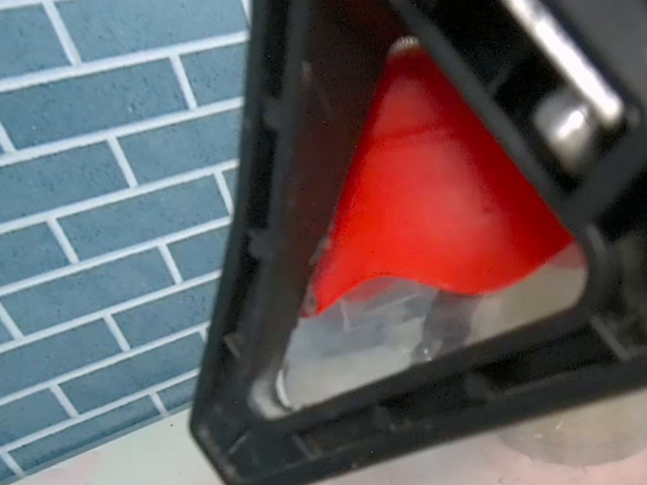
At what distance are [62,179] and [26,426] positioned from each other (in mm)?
200

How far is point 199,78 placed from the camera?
503mm

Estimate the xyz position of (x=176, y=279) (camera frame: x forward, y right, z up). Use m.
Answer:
(0.547, -0.118, -0.035)

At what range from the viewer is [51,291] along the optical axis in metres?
0.514

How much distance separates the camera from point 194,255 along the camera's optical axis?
547 mm

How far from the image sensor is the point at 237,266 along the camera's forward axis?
2.96 inches

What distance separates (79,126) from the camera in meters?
0.486

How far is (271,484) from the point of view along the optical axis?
92 mm

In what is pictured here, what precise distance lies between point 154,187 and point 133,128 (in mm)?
42

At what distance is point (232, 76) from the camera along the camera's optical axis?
1.676 ft

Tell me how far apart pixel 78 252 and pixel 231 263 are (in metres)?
0.467

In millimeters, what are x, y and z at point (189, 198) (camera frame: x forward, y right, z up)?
(529, -100, 28)

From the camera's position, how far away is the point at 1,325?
1.671 ft

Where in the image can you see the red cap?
[428, 184]
